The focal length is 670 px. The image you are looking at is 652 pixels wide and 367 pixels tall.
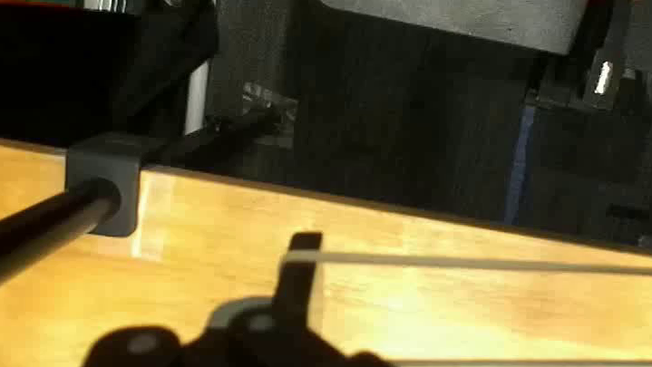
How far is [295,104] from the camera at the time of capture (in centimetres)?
120.4

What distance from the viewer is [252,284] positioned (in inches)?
17.34

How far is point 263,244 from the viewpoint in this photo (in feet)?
1.422

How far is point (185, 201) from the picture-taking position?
17.10 inches

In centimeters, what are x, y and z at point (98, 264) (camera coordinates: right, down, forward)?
(-14.8, 5.3, 45.2)

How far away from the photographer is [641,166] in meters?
1.156

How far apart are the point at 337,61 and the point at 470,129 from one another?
266 millimetres

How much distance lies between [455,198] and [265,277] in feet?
2.702

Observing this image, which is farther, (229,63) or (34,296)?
(229,63)

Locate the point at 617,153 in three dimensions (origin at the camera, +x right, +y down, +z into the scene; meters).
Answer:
(0.522, -0.054, 1.156)

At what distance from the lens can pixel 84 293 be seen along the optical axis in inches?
18.03

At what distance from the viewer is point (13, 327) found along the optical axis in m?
0.471

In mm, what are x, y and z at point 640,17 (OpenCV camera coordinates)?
(196, -104, 399)

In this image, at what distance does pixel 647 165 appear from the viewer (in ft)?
3.790

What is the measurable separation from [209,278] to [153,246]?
0.042 metres

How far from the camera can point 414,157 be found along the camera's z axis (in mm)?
1203

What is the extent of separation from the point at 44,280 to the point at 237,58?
2.599 feet

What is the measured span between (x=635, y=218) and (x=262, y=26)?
0.759 m

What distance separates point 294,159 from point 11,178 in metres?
0.795

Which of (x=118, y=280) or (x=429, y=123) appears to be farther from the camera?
(x=429, y=123)
